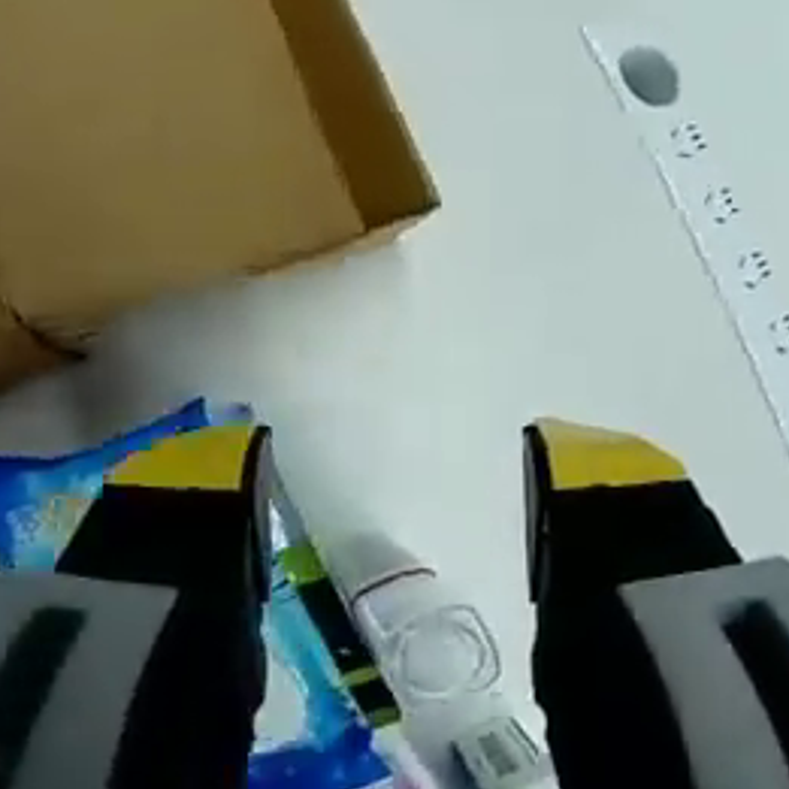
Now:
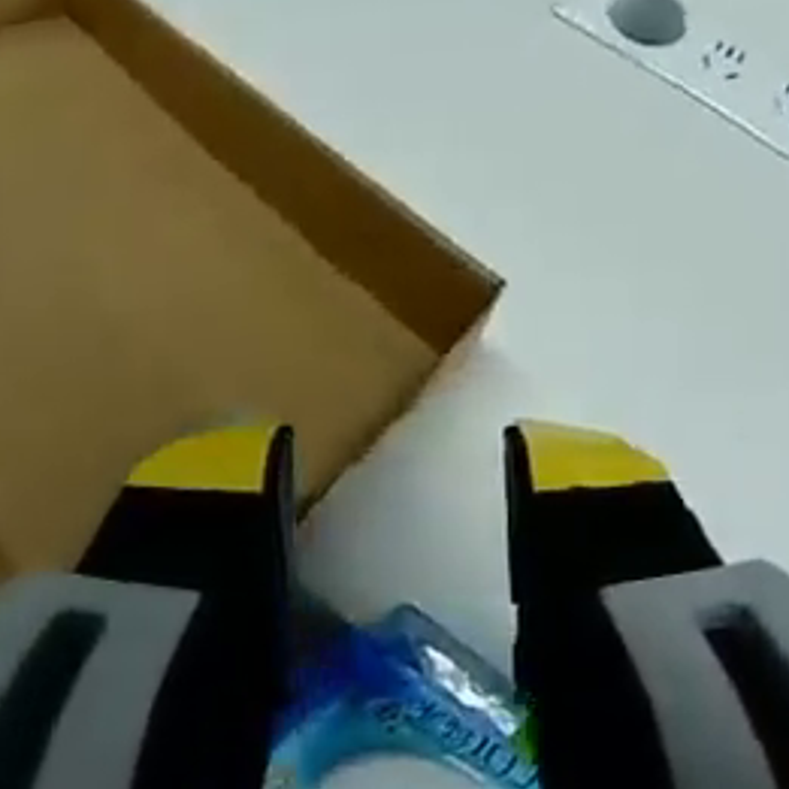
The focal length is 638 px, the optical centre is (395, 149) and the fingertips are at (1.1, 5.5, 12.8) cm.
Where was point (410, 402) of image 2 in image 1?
[324, 252]
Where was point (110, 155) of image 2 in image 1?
out of view
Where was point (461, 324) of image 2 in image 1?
[390, 216]
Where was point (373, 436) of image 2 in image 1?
[283, 262]
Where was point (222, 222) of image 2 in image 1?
[254, 56]
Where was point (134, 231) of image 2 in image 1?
[190, 25]
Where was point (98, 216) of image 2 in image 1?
[167, 0]
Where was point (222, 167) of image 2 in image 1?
[271, 8]
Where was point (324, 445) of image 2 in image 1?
[243, 252]
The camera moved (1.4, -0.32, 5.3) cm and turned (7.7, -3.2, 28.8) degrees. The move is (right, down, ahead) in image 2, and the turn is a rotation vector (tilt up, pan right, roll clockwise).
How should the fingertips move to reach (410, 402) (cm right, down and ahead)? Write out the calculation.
In image 1: (324, 252)
Lens distortion: too large to triangulate
Depth: about 17.8 cm
Right of the camera: about 0.4 cm
Down from the camera: about 7.5 cm
From the fingertips = (right, down, depth) - fingertips = (0.4, 7.5, 17.8) - (1.1, 5.5, 12.8) = (-0.7, 2.0, 5.0) cm
Is that point where the fingertips would close? no
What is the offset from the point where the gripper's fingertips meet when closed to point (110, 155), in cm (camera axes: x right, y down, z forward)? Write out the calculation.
In image 1: out of view, so can't triangulate
Depth: about 24.9 cm
Right of the camera: about -12.0 cm
Down from the camera: about 0.2 cm
From the fingertips = (right, down, depth) - fingertips = (-12.0, 0.2, 24.9) - (1.1, 5.5, 12.8) = (-13.1, -5.3, 12.1) cm
Is that point where the fingertips would close? no
